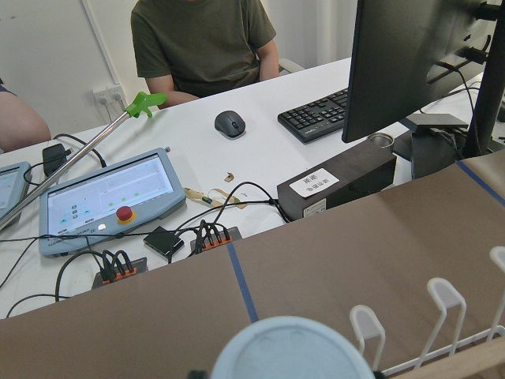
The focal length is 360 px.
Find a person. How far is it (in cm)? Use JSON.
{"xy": [204, 39], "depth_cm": 124.9}
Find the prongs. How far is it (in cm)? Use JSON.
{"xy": [447, 299], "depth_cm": 27.6}
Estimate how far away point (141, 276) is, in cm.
52.2
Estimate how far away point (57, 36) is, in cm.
197.1
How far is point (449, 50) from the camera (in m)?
0.636
